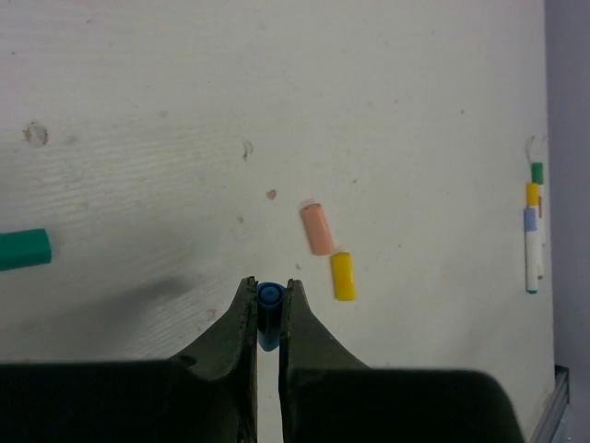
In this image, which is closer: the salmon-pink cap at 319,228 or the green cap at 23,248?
The green cap is closer to the camera.
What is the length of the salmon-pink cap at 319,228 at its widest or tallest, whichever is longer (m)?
Roughly 0.032 m at its longest.
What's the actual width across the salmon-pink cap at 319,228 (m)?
0.014 m, roughly.
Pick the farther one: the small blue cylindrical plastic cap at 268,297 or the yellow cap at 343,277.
That's the yellow cap.
